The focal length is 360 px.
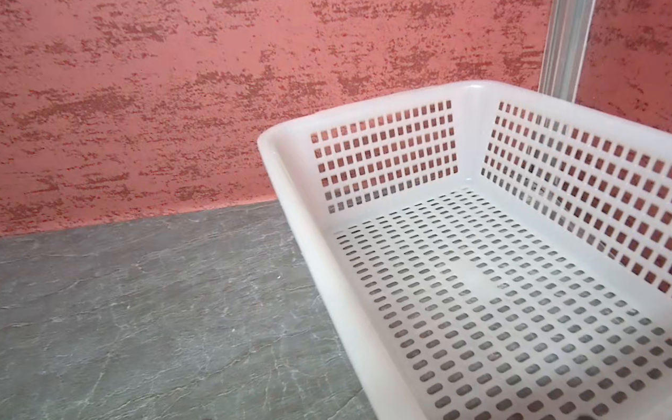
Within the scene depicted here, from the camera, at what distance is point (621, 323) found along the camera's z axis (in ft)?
0.71

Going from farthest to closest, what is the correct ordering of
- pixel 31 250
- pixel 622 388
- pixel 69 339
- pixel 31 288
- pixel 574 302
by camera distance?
pixel 31 250
pixel 31 288
pixel 69 339
pixel 574 302
pixel 622 388

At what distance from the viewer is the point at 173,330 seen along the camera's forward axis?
1.012ft

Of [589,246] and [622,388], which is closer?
[622,388]

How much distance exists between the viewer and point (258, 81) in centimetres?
42.3

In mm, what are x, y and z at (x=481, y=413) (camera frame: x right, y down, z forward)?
(85, 112, 190)

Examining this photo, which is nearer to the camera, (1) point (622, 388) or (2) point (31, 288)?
(1) point (622, 388)

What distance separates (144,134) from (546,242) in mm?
446

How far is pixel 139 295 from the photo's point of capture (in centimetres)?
35.3

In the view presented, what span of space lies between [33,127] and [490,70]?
0.52 metres

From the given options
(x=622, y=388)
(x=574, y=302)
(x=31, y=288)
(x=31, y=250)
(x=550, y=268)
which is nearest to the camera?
(x=622, y=388)

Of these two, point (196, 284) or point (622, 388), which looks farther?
point (196, 284)

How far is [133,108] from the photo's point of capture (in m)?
0.44

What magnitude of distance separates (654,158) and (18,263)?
0.60 m

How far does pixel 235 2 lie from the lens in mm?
387

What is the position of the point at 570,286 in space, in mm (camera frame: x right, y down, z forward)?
(184, 56, 251)

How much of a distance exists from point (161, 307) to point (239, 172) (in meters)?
0.19

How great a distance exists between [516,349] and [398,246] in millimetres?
135

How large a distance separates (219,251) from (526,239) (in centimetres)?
30.6

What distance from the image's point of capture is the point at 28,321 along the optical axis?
350mm

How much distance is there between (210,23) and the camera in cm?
39.7

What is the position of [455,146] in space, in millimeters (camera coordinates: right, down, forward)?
(129, -63, 369)

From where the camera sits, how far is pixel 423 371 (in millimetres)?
219
